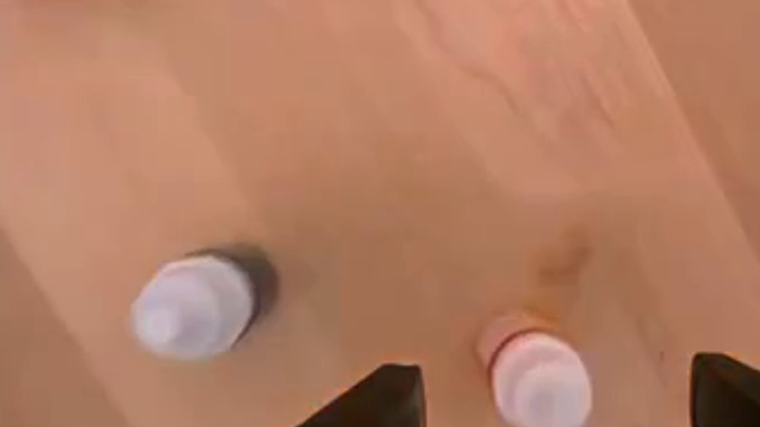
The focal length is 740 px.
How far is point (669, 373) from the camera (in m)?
0.17
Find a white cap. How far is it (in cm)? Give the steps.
Pixel: (195, 307)
Endpoints: (152, 350), (236, 266)
Apparent size = √((236 - 152)² + (350 - 266)²) = 119 px
True size ≈ 2.0 cm
Distance = focal length · true size / apparent size = 740 · 2.0 / 119 = 12.4 cm
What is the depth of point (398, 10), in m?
0.16
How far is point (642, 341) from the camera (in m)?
0.17
